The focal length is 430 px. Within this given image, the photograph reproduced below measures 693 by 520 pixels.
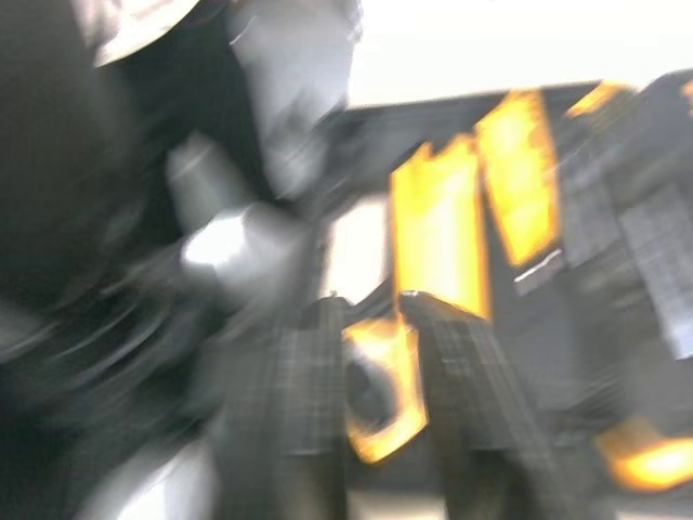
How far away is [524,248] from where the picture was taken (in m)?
0.18

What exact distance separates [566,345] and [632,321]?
2.6 centimetres

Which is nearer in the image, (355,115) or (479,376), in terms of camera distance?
(479,376)

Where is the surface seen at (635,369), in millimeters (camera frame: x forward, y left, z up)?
(143, -99, -36)

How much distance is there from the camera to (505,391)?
61 mm

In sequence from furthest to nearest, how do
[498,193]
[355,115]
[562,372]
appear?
[355,115] → [498,193] → [562,372]

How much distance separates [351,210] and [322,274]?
0.04m

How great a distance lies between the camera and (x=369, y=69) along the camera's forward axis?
342mm

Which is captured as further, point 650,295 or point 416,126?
point 416,126

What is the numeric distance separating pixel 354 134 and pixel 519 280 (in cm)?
13.5

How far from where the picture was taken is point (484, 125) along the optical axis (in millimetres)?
241

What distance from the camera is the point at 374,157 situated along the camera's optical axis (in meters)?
0.24

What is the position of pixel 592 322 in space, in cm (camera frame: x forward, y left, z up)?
(15.6, -9.2, -2.1)

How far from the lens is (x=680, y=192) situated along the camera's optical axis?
7.13 inches

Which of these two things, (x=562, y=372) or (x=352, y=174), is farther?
(x=352, y=174)

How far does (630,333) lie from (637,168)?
0.09 m

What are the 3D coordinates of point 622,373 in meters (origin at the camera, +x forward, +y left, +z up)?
(0.144, -0.095, -0.037)

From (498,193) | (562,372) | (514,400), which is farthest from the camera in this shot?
(498,193)

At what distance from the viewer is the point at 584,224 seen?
18.3 centimetres

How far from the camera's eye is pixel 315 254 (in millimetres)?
204

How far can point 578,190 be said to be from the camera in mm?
195

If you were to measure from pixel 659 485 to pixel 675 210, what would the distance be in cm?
11.3

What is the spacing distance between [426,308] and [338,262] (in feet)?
0.42
